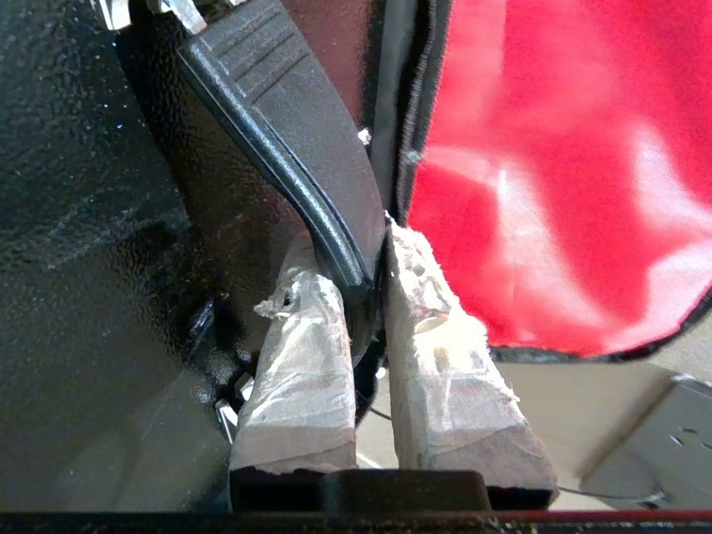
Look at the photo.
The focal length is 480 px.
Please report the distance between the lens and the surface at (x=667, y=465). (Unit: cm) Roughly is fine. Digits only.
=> 36
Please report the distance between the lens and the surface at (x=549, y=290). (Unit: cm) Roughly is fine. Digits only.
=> 26
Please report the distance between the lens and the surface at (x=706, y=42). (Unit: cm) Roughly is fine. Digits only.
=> 18
